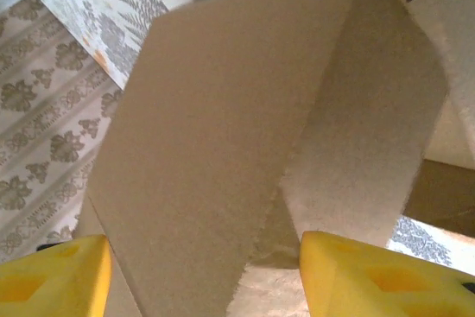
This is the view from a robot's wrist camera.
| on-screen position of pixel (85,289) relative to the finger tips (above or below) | below |
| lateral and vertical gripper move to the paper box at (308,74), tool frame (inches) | right 1.2; up 1.6 |
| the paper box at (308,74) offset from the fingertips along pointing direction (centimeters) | 2.6 |
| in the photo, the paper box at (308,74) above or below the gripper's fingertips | above |
